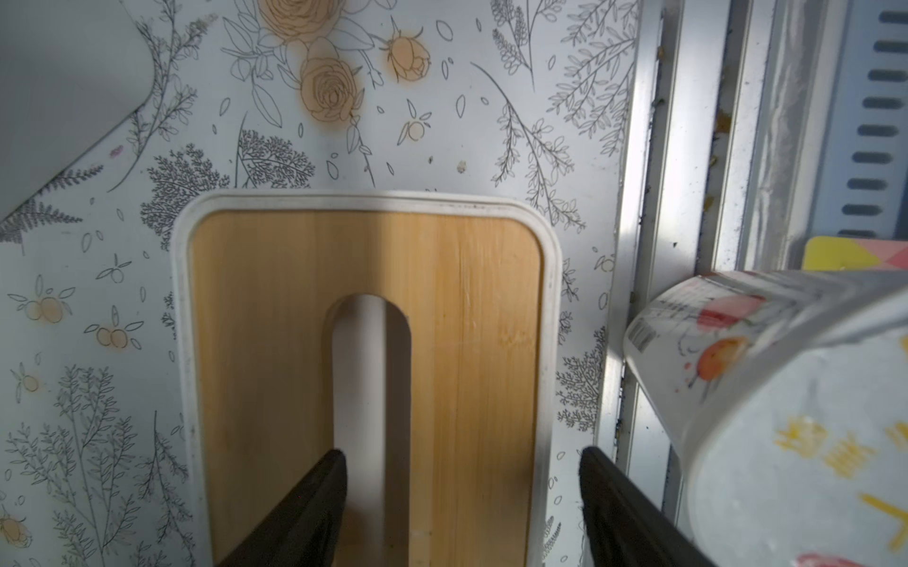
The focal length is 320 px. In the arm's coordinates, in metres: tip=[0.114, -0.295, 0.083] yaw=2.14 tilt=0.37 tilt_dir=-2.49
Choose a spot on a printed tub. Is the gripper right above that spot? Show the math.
Printed tub: pixel (761, 393)
Where the gripper would land: (459, 447)
Offset right in the picture ≈ 0.064 m
Offset up in the picture ≈ 0.031 m
Picture right, in the arm's axes = (cos(yaw), sin(yaw)) = (cos(2.14), sin(2.14)) = (-0.539, 0.842)
Picture up, in the arm's axes = (-sin(yaw), cos(yaw)) = (-0.842, -0.539)
Move = offset right × picture right + offset up × picture up = 0.064 × (-0.539, 0.842) + 0.031 × (-0.842, -0.539) = (-0.061, 0.037) m
Goal = tip + move = (0.114, -0.295) + (-0.061, 0.037) = (0.053, -0.258) m
Length of the move = √((-0.061)² + 0.037²) = 0.071 m
Lined up (within 0.02 m)? 0.071 ≥ 0.02, so no
